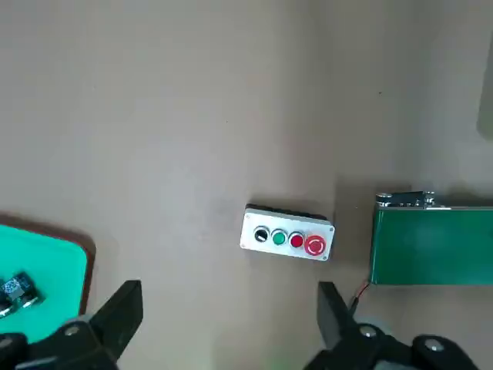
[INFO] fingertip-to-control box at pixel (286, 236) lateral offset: 0.074 m to the right
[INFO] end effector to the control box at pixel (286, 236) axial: 0.390 m
